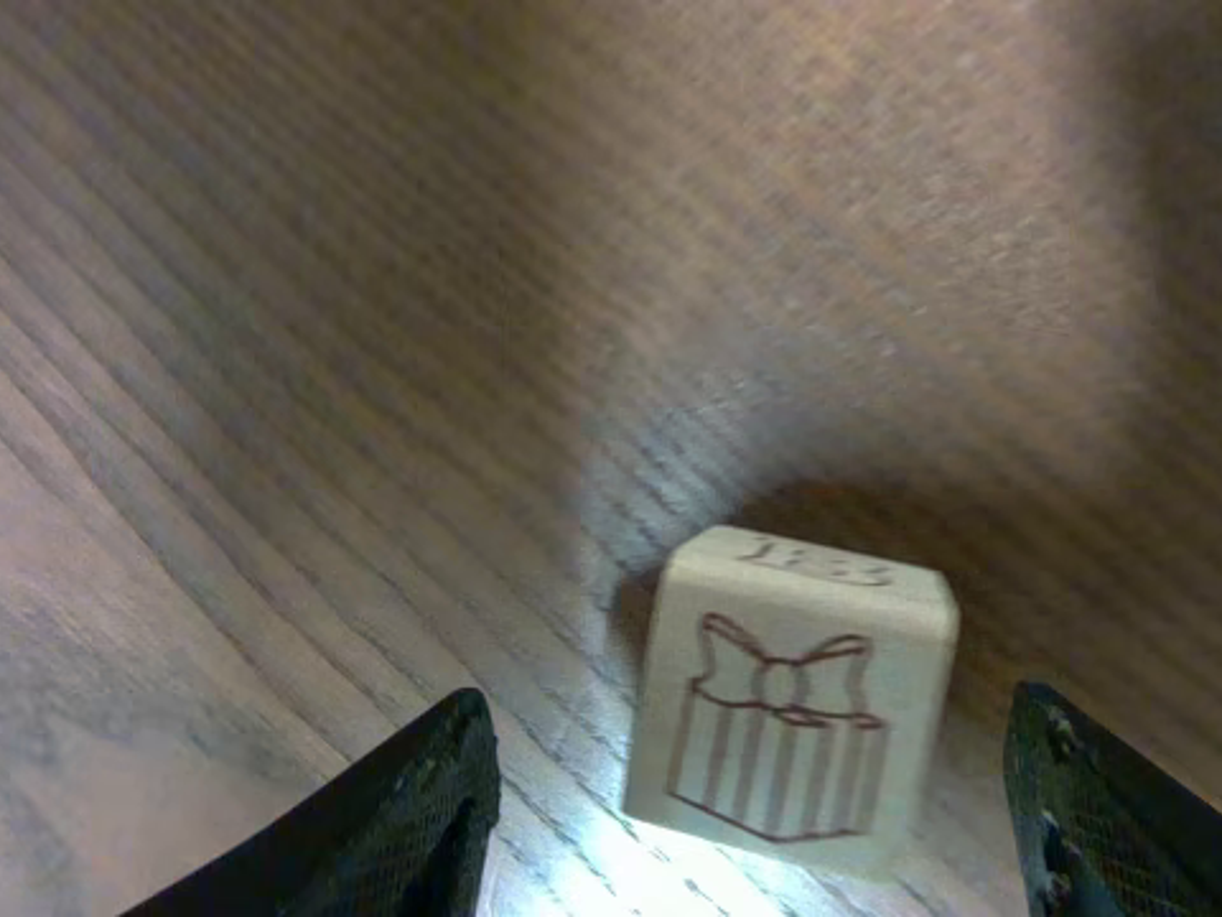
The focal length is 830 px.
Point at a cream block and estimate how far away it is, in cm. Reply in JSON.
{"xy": [795, 727], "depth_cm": 8.8}
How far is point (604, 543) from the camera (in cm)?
11.8
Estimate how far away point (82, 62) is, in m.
0.131
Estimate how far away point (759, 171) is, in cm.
11.3
